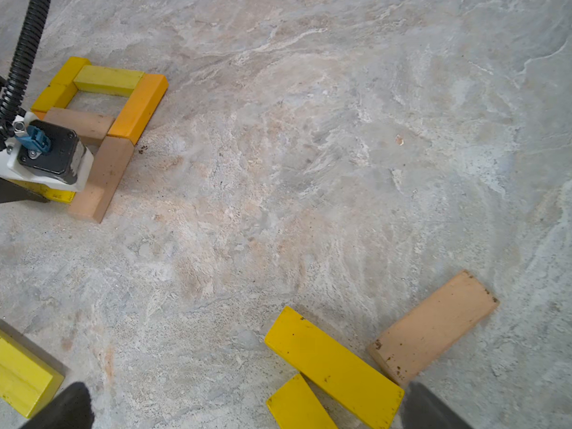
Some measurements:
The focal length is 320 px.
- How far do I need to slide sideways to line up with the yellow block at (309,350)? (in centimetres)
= 4.7 to the right
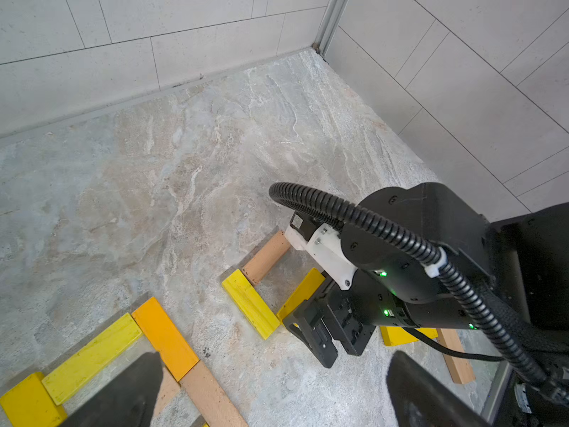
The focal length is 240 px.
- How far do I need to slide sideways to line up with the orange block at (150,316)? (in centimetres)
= 14.2 to the left
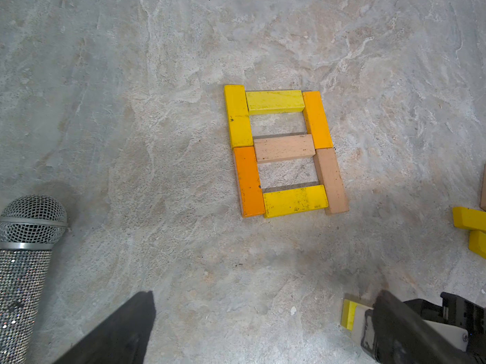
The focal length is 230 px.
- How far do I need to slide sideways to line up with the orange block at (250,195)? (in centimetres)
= 1.6 to the left
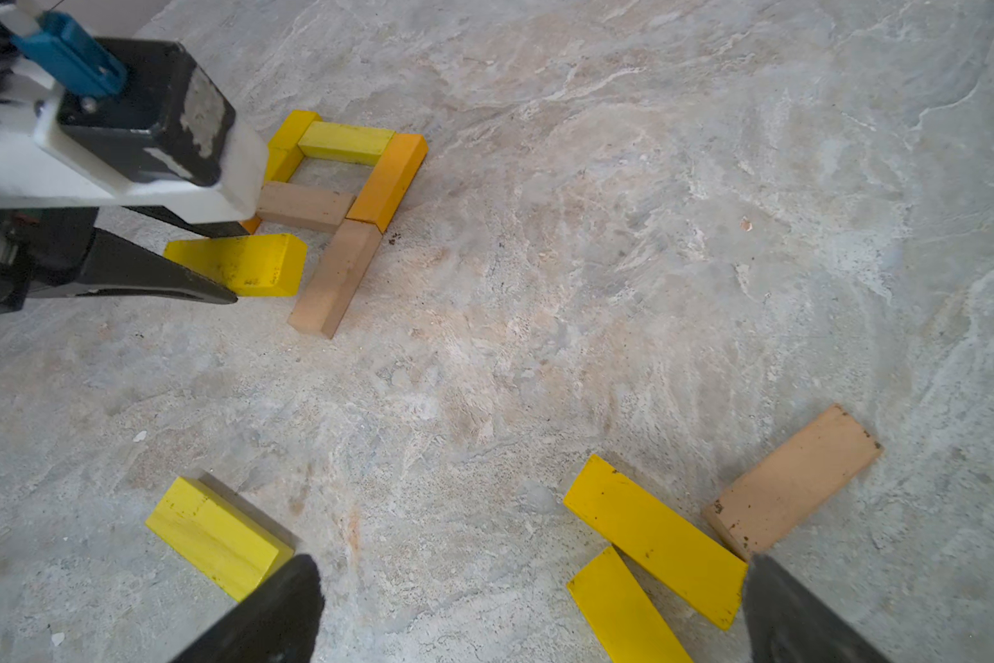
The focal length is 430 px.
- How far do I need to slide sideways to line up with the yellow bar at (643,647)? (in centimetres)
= 5.4 to the right
